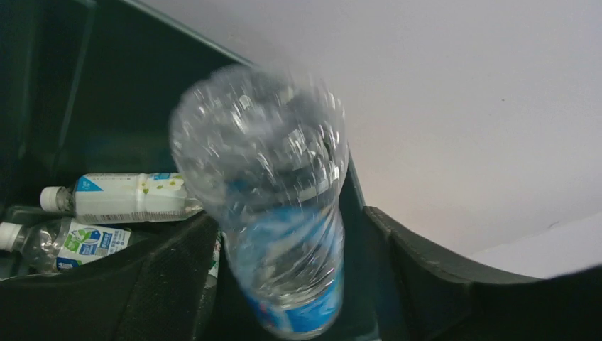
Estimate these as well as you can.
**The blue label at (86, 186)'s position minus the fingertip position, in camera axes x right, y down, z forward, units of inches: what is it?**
-9.8, -0.2, 8.4

